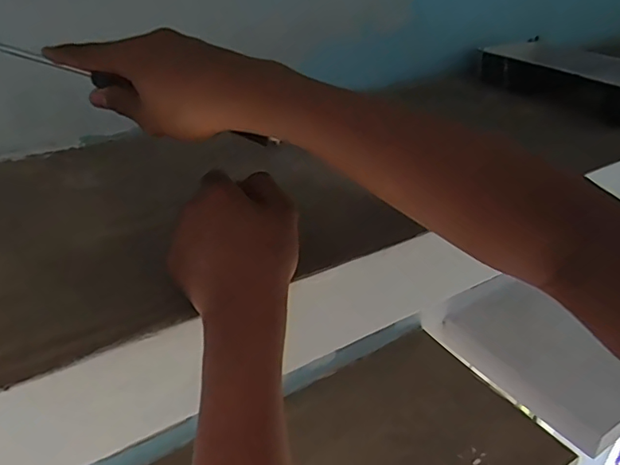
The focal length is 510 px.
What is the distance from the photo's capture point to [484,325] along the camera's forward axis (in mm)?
1112

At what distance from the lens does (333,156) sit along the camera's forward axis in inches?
13.39

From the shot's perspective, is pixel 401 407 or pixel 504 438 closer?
pixel 504 438

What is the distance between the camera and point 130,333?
34.8 centimetres

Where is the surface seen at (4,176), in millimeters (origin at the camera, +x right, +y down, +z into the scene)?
(-331, -61, 566)

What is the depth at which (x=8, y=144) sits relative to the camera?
61.6cm

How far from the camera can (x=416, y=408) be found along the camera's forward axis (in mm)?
999

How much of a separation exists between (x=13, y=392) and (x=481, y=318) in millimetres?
975

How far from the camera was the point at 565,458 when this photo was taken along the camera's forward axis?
885mm

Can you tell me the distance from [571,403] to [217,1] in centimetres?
103.5

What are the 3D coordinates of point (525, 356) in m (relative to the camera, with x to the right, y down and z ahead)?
(0.458, 0.263, 1.081)

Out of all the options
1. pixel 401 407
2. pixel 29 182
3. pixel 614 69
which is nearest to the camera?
pixel 29 182

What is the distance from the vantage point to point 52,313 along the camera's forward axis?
0.368m

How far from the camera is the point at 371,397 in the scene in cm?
101.3

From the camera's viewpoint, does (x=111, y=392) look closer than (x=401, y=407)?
Yes

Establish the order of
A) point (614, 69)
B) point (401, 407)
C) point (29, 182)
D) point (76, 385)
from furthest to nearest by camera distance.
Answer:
point (401, 407)
point (614, 69)
point (29, 182)
point (76, 385)

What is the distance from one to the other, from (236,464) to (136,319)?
0.126 m

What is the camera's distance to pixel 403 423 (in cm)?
96.1

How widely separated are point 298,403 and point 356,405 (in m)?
0.120

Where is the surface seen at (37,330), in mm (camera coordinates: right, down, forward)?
(-183, 66, 350)

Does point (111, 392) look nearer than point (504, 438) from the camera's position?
Yes

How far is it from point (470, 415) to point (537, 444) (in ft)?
0.403

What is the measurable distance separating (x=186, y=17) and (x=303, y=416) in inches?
29.46
